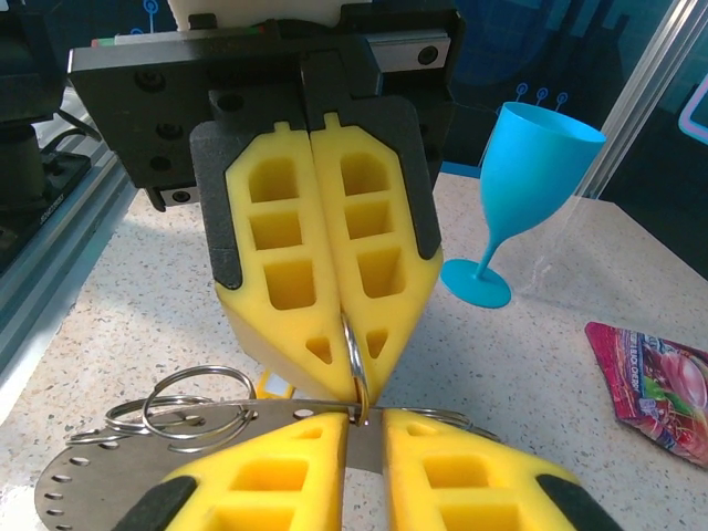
(1) In a mirrored copy of this image, which would be further right, the blue goblet at (539, 154) or the candy packet at (655, 375)? Return JSON.
Solution: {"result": "the blue goblet"}
(2) If a hand at the photo's centre reaches for the blue goblet at (539, 154), does it go left or right? Return JSON.
Solution: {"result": "right"}
(3) Suppose a sheet of paper hides the photo's left half. Would most of the candy packet at (655, 375) be hidden? Return JSON.
Solution: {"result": "no"}
